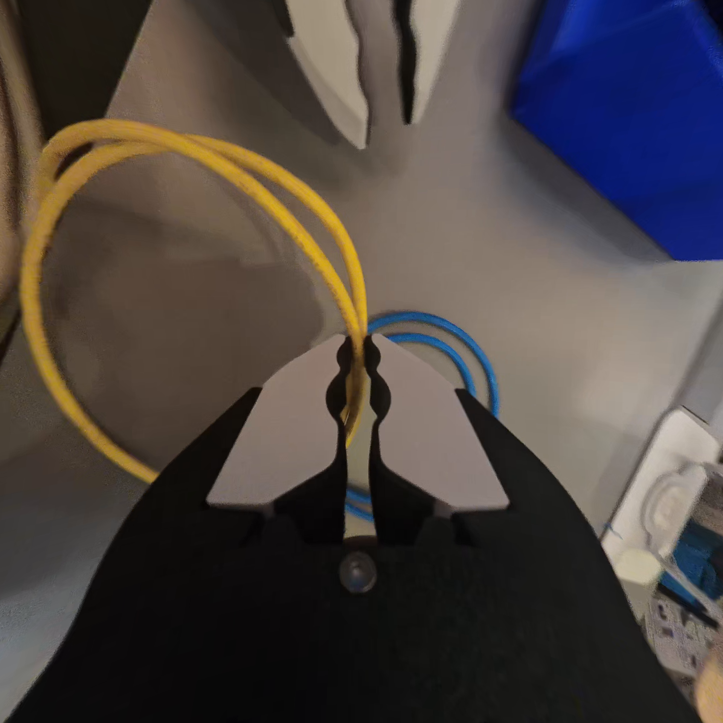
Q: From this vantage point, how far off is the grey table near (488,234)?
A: 0.236 m or so.
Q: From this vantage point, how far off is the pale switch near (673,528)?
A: 0.420 m or so.
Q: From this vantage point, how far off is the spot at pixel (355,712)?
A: 0.037 m or so.
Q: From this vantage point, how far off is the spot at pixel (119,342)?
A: 0.165 m or so.
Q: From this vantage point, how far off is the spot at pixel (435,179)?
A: 0.212 m or so.
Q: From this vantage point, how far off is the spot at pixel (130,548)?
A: 0.056 m or so.
